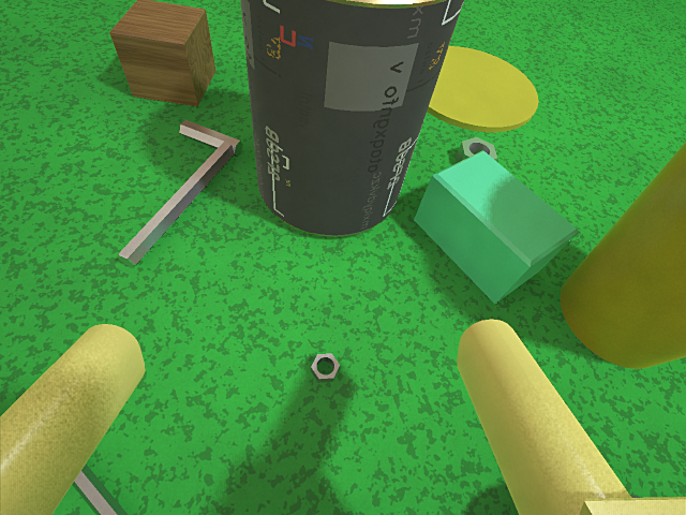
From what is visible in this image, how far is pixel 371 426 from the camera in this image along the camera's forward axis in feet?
0.476

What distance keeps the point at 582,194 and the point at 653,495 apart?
0.500 ft

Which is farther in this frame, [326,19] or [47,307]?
[47,307]

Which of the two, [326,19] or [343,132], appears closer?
[326,19]

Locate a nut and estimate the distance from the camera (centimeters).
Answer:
(328,359), 15.4 centimeters

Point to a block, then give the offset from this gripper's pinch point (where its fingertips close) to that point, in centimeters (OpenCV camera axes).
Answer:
(491, 224), offset (7.2, -3.7, 6.2)

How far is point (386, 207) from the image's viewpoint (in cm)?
18.6

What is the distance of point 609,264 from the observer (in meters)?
0.151

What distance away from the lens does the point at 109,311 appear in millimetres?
158

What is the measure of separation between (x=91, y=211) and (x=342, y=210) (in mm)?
118

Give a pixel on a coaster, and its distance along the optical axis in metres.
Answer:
[481, 92], 0.269 metres

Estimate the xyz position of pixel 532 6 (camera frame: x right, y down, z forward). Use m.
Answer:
(0.176, -0.233, 0.366)

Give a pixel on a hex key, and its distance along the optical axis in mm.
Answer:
[185,193], 186 mm

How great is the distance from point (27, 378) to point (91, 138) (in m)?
0.129

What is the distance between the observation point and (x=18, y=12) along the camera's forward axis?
26.8 centimetres

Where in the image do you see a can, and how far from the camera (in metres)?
(340, 103), 0.127 metres

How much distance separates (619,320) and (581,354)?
26 mm

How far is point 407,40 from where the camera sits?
0.372 ft

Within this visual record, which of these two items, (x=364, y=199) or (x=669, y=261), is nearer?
(x=669, y=261)

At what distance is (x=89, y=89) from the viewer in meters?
0.232

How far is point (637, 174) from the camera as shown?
24.5 centimetres

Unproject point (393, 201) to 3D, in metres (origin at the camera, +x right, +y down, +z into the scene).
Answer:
(0.025, -0.027, 0.190)
